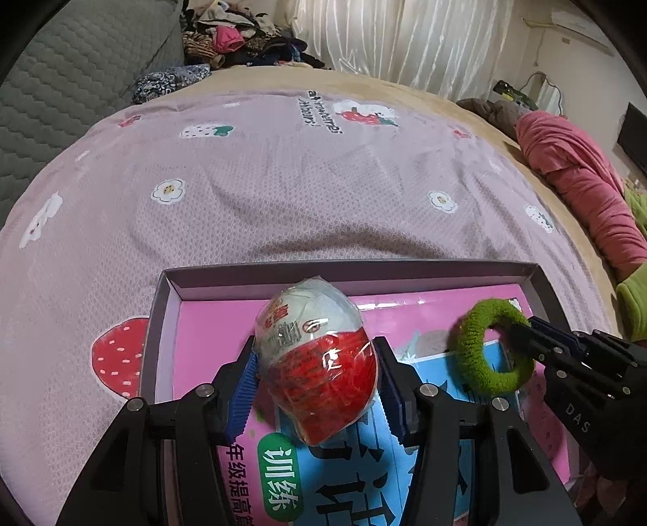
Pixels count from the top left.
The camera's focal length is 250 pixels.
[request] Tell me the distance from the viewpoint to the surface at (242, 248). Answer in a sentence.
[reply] The distance from the camera to the surface at (242, 248) is 16.8 centimeters.
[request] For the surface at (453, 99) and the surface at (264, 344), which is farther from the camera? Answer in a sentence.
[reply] Comparing the surface at (264, 344) and the surface at (453, 99), the more distant object is the surface at (453, 99).
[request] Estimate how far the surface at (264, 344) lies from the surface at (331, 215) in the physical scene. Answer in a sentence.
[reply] The 3D distance between the surface at (331, 215) and the surface at (264, 344) comes to 12.3 centimeters.
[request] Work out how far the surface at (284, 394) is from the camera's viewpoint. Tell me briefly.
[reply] The surface at (284, 394) is at a depth of 9.3 centimeters.
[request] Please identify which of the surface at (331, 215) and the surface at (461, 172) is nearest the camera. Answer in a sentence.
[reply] Looking at the surface at (331, 215) and the surface at (461, 172), what sits nearer the lens is the surface at (331, 215).
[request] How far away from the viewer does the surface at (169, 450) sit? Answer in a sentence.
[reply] Relative to the camera, the surface at (169, 450) sits at a depth of 8.5 centimeters.
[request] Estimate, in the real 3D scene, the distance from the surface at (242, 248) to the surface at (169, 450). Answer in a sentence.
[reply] The surface at (242, 248) and the surface at (169, 450) are 13.7 centimeters apart.
